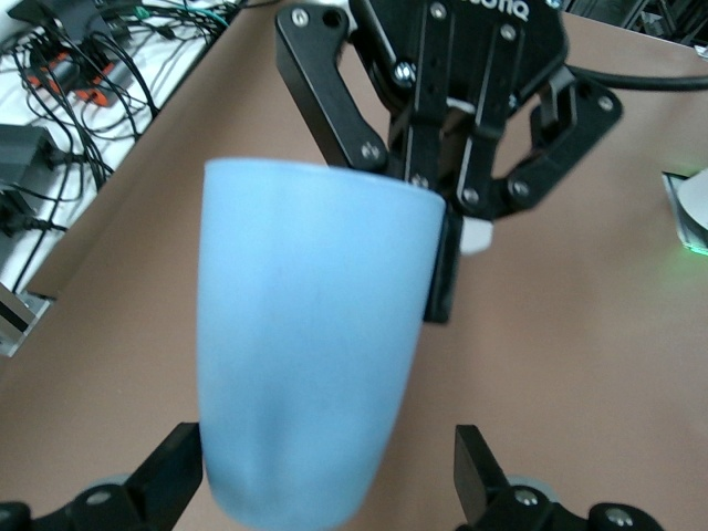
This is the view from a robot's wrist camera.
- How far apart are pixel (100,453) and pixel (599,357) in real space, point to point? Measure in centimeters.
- Around 62.5 centimeters.
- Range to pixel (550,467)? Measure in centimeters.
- 50.0 centimeters from the camera.
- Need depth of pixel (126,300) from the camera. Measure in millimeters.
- Around 532 millimeters.
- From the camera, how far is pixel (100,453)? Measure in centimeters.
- 43.8 centimeters.
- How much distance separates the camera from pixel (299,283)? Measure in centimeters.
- Looks like 10.8 centimeters.
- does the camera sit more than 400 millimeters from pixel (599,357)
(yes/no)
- Yes
